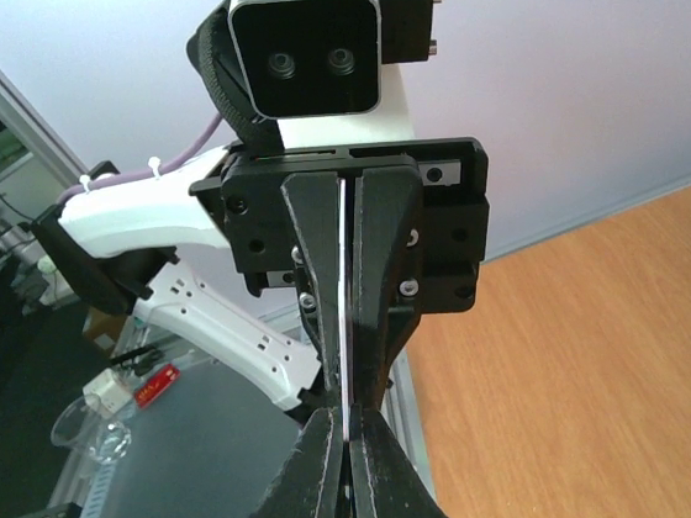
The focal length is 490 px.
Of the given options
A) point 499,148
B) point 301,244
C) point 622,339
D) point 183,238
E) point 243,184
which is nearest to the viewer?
point 301,244

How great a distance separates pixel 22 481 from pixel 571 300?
252.6 cm

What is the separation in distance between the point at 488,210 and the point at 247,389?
2.173 ft

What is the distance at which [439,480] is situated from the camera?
0.538 metres

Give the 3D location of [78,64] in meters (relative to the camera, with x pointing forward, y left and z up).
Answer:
(0.616, 0.342, 0.249)

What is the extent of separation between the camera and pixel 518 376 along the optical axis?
589mm

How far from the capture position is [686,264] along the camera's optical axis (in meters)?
0.599

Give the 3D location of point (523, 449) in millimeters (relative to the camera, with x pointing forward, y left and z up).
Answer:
(523, -194, -207)

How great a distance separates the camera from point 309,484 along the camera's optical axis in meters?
0.064

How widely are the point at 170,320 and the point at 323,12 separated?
15.91 inches

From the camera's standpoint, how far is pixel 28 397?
2.689m

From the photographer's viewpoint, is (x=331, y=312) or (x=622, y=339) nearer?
(x=331, y=312)

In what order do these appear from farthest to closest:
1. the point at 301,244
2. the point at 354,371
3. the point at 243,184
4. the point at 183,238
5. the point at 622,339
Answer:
the point at 622,339 → the point at 183,238 → the point at 243,184 → the point at 301,244 → the point at 354,371

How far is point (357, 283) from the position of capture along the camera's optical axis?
0.463 ft

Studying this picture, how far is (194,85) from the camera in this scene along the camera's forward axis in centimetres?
63.8

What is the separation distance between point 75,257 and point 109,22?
33.7cm

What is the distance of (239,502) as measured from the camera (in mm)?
626

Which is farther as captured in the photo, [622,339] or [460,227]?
[622,339]

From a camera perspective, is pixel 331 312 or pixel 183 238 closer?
pixel 331 312

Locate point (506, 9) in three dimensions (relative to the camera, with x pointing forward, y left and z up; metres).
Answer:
(0.606, -0.202, 0.314)

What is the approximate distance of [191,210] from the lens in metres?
0.336

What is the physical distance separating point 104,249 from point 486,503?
449 mm

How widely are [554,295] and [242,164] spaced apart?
574mm
